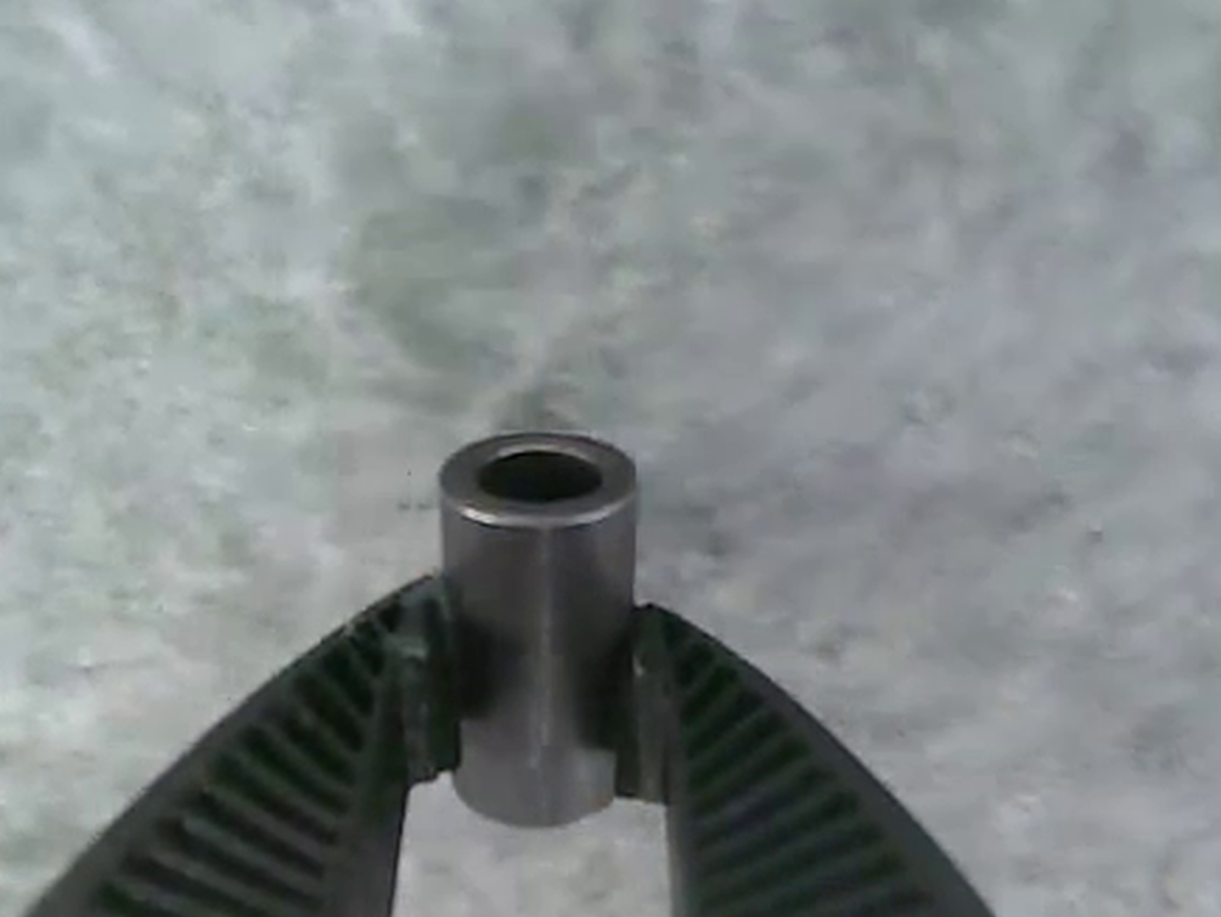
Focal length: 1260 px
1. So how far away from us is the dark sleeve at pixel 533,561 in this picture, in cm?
11.2 cm.
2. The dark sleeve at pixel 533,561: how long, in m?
0.038 m.
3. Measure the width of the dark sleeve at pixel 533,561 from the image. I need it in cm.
1.6 cm.
